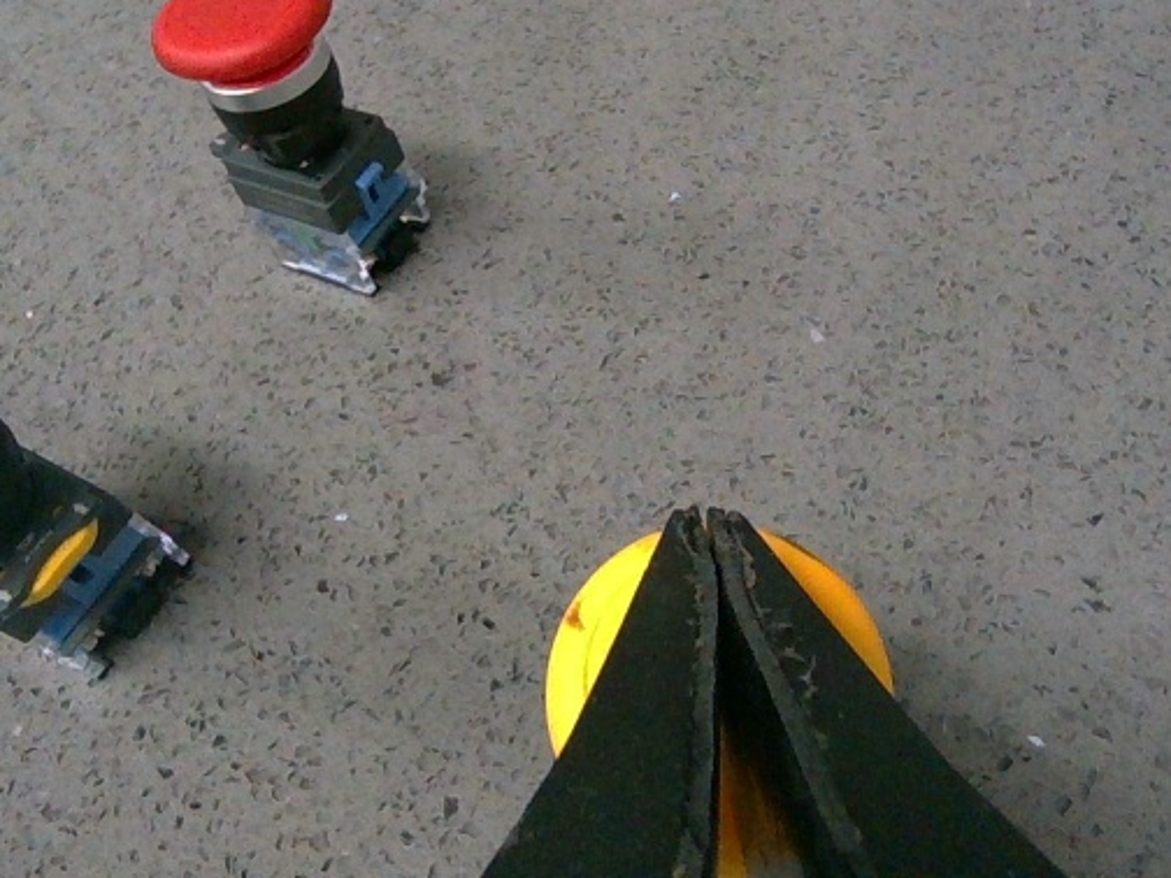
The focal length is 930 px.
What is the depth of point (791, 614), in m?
0.08
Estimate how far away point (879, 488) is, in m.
0.20
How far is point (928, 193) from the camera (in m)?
0.25
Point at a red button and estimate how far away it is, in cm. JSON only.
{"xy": [238, 29], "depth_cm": 19.2}
